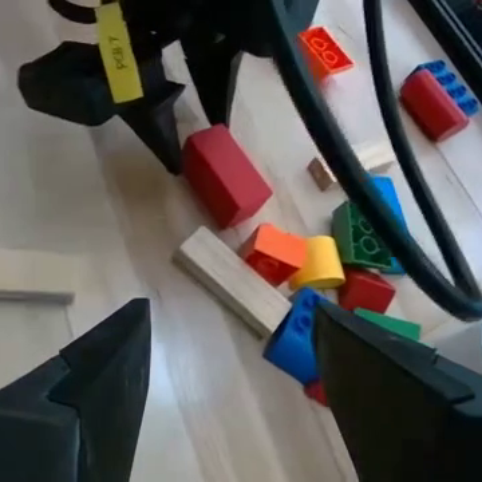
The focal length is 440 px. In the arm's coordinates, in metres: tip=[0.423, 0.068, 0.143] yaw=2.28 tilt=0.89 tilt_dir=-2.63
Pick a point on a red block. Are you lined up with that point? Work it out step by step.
Red block: pixel (228, 182)
Where the gripper would land if lowered vertically: (148, 403)
Offset right in the image: about 0.040 m
Offset up in the image: about 0.131 m
Image right, in the arm's axes = (cos(yaw), sin(yaw)) = (cos(2.28), sin(2.28)) = (-0.651, 0.759)
Image up, in the arm's axes = (-sin(yaw), cos(yaw)) = (-0.759, -0.651)
Move = offset right * image right + offset up * image up = 0.040 * (-0.651, 0.759) + 0.131 * (-0.759, -0.651) = (-0.125, -0.055) m
Target = tip + move = (0.423, 0.068) + (-0.125, -0.055) = (0.298, 0.013) m
Length of the move = sqrt((-0.125)^2 + (-0.055)^2) = 0.137 m
Lined up (within 0.02 m)? 0.137 >= 0.02, so no
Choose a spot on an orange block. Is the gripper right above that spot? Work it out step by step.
Orange block: pixel (272, 252)
Where the gripper would land if lowered vertically: (148, 403)
Offset right in the image: about 0.065 m
Offset up in the image: about 0.084 m
Image right, in the arm's axes = (cos(yaw), sin(yaw)) = (cos(2.28), sin(2.28)) = (-0.651, 0.759)
Image up, in the arm's axes = (-sin(yaw), cos(yaw)) = (-0.759, -0.651)
Move = offset right * image right + offset up * image up = 0.065 * (-0.651, 0.759) + 0.084 * (-0.759, -0.651) = (-0.106, -0.005) m
Target = tip + move = (0.423, 0.068) + (-0.106, -0.005) = (0.317, 0.063) m
Length of the move = sqrt((-0.106)^2 + (-0.005)^2) = 0.106 m
Lined up (within 0.02 m)? 0.106 >= 0.02, so no
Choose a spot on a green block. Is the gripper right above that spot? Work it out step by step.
Green block: pixel (364, 252)
Where the gripper would land if lowered vertically: (148, 403)
Offset right in the image: about 0.139 m
Offset up in the image: about 0.099 m
Image right, in the arm's axes = (cos(yaw), sin(yaw)) = (cos(2.28), sin(2.28)) = (-0.651, 0.759)
Image up, in the arm's axes = (-sin(yaw), cos(yaw)) = (-0.759, -0.651)
Move = offset right * image right + offset up * image up = 0.139 * (-0.651, 0.759) + 0.099 * (-0.759, -0.651) = (-0.166, 0.041) m
Target = tip + move = (0.423, 0.068) + (-0.166, 0.041) = (0.257, 0.109) m
Length of the move = sqrt((-0.166)^2 + 0.041^2) = 0.171 m
Lined up (within 0.02 m)? 0.171 >= 0.02, so no
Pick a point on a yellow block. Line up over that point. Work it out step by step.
Yellow block: pixel (319, 275)
Where the gripper would land if lowered vertically: (148, 403)
Offset right in the image: about 0.103 m
Offset up in the image: about 0.079 m
Image right, in the arm's axes = (cos(yaw), sin(yaw)) = (cos(2.28), sin(2.28)) = (-0.651, 0.759)
Image up, in the arm's axes = (-sin(yaw), cos(yaw)) = (-0.759, -0.651)
Move = offset right * image right + offset up * image up = 0.103 * (-0.651, 0.759) + 0.079 * (-0.759, -0.651) = (-0.127, 0.027) m
Target = tip + move = (0.423, 0.068) + (-0.127, 0.027) = (0.296, 0.095) m
Length of the move = sqrt((-0.127)^2 + 0.027^2) = 0.130 m
Already lined up (within 0.02 m)? 0.130 >= 0.02, so no
